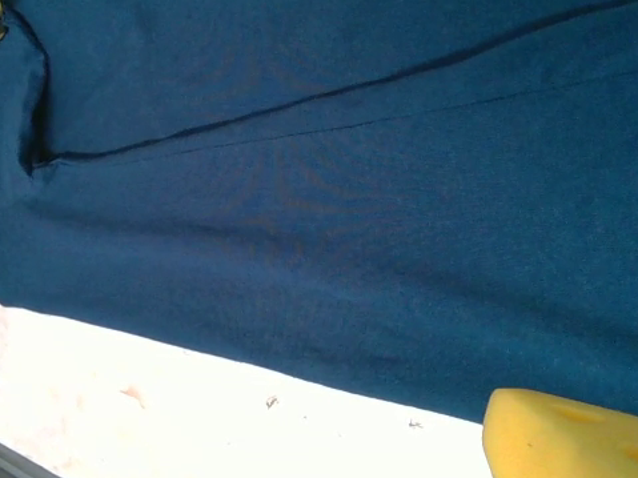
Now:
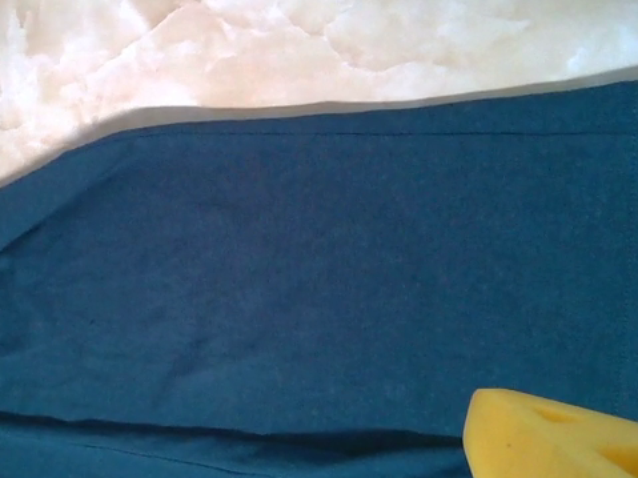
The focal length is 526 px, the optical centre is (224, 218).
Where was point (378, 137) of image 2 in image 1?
out of view
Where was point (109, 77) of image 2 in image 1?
out of view
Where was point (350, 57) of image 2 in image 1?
out of view
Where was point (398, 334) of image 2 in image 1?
out of view
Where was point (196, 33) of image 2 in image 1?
out of view
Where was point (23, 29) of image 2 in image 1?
out of view
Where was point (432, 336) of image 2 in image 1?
out of view
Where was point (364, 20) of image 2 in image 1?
out of view
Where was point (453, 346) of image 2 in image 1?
out of view
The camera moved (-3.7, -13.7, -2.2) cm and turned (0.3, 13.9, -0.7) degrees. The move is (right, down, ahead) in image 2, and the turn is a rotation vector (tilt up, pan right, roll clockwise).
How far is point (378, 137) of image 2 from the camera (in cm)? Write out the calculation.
In image 1: out of view, so can't triangulate
Depth ≈ 23.0 cm
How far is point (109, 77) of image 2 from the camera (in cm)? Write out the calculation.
In image 1: out of view, so can't triangulate
Depth ≈ 29.2 cm
